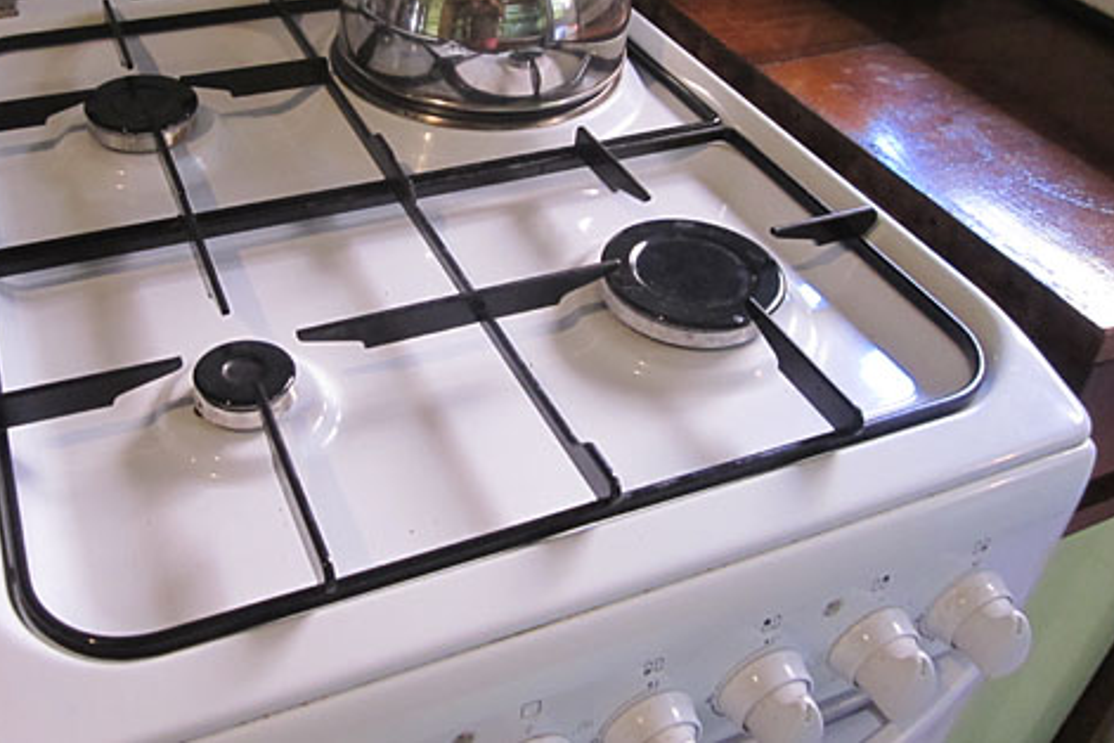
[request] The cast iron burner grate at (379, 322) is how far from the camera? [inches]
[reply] Maybe 32.7 in.
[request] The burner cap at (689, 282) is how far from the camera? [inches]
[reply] Maybe 34.5 in.
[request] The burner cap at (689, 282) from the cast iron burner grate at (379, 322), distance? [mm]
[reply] ~156 mm
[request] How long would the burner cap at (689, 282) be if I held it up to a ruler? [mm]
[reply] Best guess, 89 mm.
